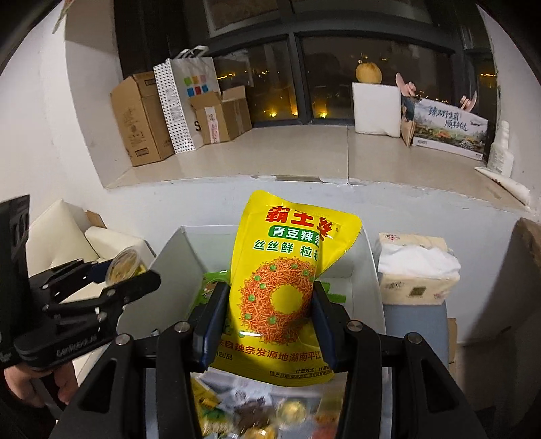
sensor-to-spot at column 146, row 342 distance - 67 millimeters.
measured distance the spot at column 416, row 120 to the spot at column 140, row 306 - 769 millimeters.
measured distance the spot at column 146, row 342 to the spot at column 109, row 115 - 990 millimeters.
